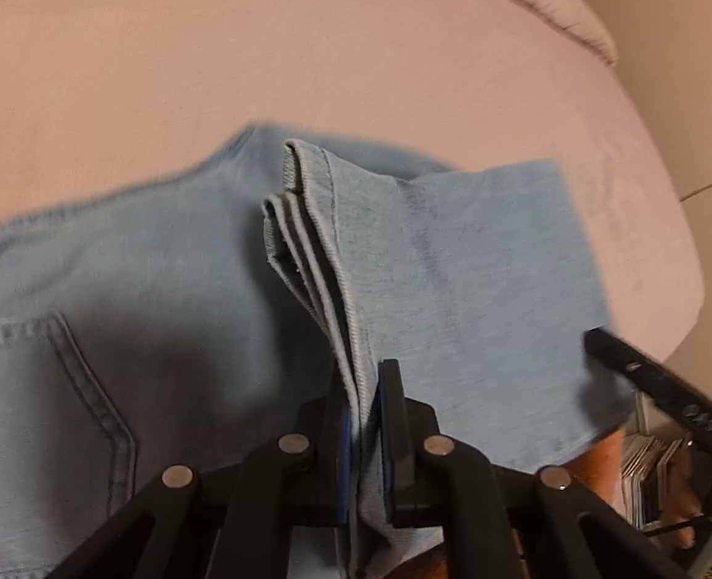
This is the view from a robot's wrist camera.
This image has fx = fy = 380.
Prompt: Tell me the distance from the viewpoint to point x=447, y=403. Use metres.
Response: 0.174 m.

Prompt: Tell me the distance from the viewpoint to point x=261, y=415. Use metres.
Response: 0.142 m.

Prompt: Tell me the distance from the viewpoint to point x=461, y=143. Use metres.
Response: 0.261 m.

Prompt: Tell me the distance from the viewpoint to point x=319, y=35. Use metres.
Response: 0.236 m.

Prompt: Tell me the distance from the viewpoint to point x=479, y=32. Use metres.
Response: 0.359 m.

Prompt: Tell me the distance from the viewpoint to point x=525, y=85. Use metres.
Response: 0.360 m.

